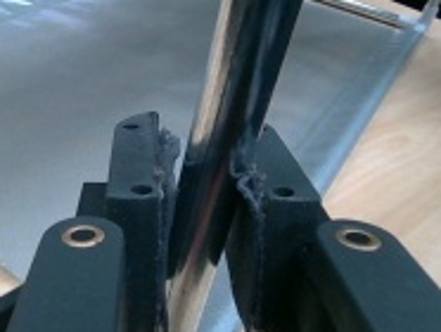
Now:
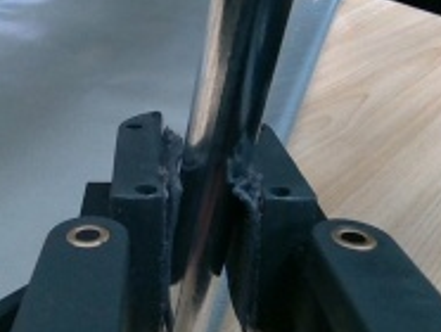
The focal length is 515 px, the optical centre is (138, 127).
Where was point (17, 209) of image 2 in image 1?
hidden
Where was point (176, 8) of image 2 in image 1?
hidden
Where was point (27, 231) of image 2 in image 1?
hidden
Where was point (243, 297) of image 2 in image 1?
on the gripper
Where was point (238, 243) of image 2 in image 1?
on the gripper
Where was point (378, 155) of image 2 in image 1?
out of view
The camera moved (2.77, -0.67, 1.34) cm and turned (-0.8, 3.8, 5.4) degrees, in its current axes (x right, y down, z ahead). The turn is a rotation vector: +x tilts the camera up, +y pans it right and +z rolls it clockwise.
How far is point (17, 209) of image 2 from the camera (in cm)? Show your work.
Same point in image 1: hidden, so can't triangulate
Depth ≈ 21.2 cm
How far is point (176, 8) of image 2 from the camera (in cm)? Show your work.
Same point in image 1: hidden, so can't triangulate
Depth ≈ 43.6 cm
